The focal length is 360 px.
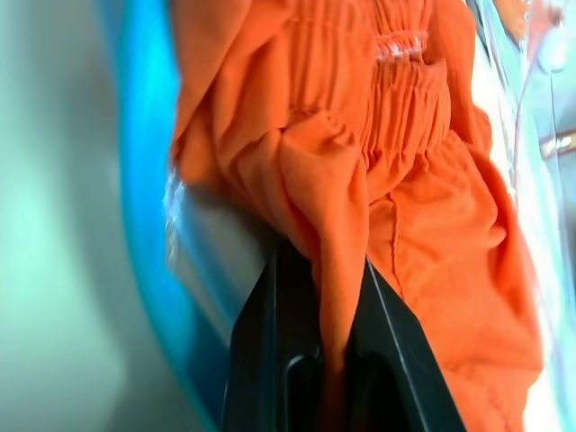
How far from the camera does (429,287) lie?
4.62 inches

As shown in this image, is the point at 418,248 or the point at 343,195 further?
the point at 418,248

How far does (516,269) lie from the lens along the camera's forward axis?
0.17 metres

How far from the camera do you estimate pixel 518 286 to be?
0.17m

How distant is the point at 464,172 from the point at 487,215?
0.077 feet

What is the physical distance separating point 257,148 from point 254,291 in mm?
30

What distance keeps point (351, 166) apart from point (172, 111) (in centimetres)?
3.8

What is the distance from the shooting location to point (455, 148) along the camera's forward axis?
0.445 ft

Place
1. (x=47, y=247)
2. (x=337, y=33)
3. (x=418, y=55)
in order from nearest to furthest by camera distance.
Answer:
(x=47, y=247)
(x=337, y=33)
(x=418, y=55)

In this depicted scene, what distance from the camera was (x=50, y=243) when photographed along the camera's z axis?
0.218ft

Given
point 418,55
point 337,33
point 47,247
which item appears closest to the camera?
point 47,247

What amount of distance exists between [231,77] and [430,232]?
8.4cm

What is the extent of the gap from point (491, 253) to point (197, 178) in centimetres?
13.5

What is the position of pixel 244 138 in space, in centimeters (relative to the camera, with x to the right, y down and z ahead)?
(-0.8, -1.7, 7.7)

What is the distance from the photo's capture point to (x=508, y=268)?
16.1 cm

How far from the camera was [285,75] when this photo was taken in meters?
0.08

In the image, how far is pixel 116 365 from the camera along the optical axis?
0.07 meters

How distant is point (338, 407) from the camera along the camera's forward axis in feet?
0.20

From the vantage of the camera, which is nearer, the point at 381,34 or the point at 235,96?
the point at 235,96

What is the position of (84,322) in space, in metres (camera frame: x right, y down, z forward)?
(-0.038, 0.020, 0.067)

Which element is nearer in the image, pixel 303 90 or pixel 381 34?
pixel 303 90

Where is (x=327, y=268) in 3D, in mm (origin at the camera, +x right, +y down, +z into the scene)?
(8, 9, 63)

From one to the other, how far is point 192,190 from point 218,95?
0.02 m
